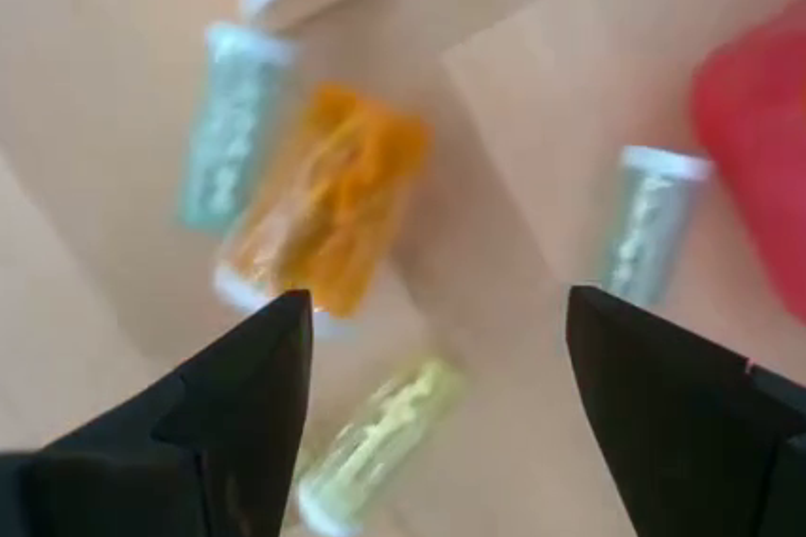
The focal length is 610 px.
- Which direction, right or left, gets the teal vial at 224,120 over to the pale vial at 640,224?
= right
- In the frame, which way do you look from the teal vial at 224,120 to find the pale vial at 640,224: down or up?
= down
